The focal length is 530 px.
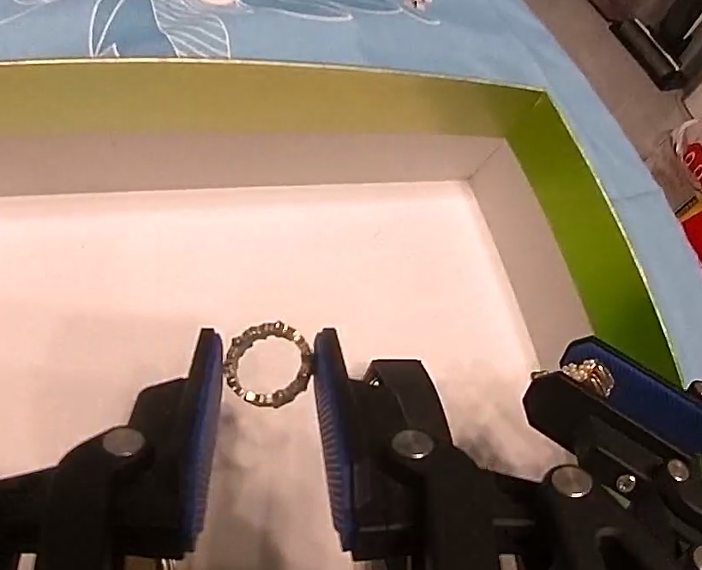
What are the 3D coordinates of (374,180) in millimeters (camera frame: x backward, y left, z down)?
(-243, -11, -48)

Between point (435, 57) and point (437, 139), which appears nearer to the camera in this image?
point (437, 139)

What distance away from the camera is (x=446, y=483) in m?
0.08

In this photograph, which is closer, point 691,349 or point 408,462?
point 408,462

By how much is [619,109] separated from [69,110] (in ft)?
5.21

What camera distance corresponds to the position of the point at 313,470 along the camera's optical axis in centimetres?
18.1

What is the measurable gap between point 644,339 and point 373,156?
139mm

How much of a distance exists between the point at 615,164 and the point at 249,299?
0.30 meters

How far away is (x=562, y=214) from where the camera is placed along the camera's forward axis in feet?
0.72

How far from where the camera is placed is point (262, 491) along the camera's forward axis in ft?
0.56

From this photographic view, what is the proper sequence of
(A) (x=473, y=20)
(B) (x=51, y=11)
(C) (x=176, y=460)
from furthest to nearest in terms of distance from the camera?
(A) (x=473, y=20) → (B) (x=51, y=11) → (C) (x=176, y=460)

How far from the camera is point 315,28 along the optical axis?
0.934ft

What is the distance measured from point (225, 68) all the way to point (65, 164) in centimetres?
7.0

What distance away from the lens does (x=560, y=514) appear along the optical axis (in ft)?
0.22

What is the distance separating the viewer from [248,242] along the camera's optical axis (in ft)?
0.68

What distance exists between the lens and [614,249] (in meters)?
0.20

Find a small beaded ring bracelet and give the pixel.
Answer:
[268,375]

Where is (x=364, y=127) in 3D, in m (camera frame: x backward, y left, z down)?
(-0.200, -0.006, -0.061)
